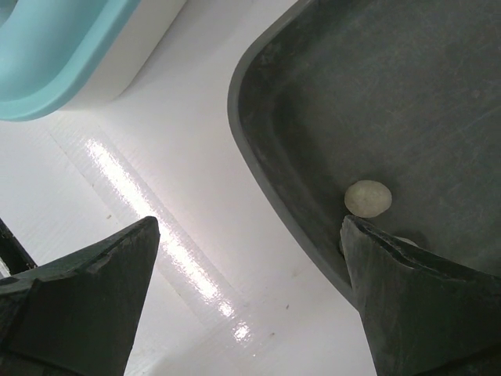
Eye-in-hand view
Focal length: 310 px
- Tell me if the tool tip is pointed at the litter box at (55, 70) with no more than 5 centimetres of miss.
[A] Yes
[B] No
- [B]
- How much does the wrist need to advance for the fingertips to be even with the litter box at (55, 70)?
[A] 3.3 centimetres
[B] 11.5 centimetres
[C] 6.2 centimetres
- [B]
